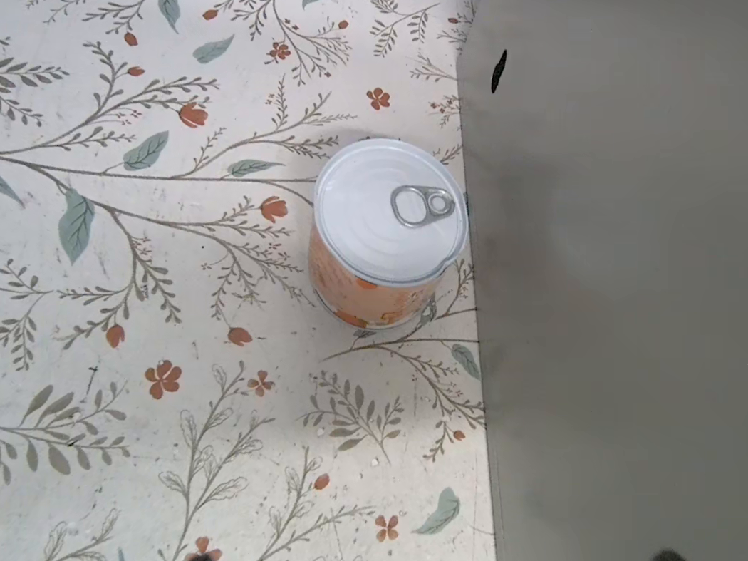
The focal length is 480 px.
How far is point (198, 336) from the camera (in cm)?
24.6
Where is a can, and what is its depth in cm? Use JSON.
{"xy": [391, 222], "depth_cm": 22.9}
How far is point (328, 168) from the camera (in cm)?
23.0
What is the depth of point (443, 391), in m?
0.270
